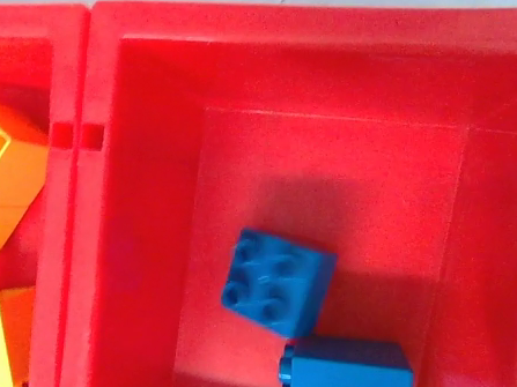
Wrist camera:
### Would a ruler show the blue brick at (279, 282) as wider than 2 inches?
no

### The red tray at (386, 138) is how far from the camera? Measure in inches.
6.5

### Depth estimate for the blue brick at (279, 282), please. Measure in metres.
0.161

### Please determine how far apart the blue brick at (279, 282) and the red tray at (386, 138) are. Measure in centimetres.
6.7

